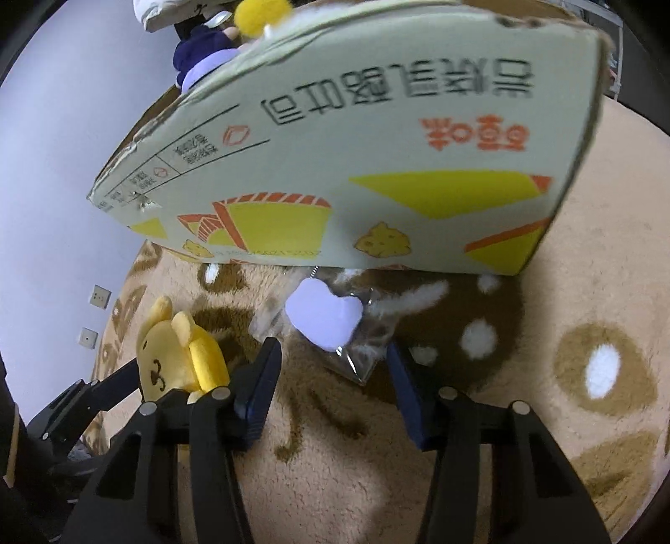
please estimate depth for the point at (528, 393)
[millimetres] Its depth is about 82 mm.
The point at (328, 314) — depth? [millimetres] Estimated at 127 mm.
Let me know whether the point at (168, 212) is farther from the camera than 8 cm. yes
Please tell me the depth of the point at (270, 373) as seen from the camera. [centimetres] Roughly 10.2 cm.
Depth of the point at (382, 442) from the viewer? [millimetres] Depth: 103 mm.
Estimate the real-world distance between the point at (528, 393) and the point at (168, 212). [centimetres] My estimate is 19.2 cm.
